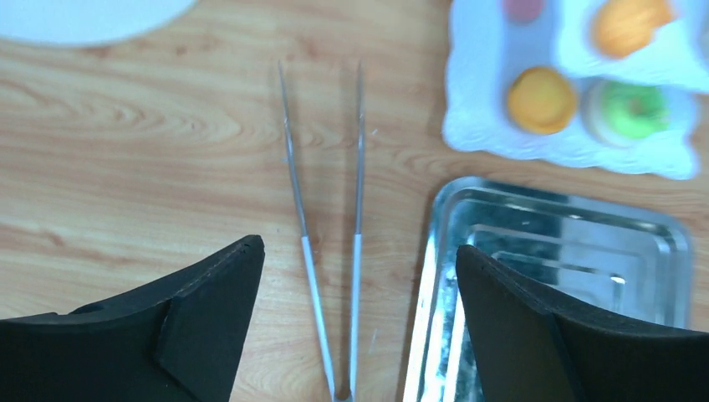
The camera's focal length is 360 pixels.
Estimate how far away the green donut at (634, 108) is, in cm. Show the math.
Actual span ≈ 6.0 cm
Opposite edges: (602, 110), (667, 110)
Span in the image = 667 - 602 = 65 px
Depth = focal length * actual span / span in the image = 360 * 6.0 / 65 = 33.2 cm
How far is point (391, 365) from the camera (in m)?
0.312
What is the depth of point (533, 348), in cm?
8.2
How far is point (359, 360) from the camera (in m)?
0.310
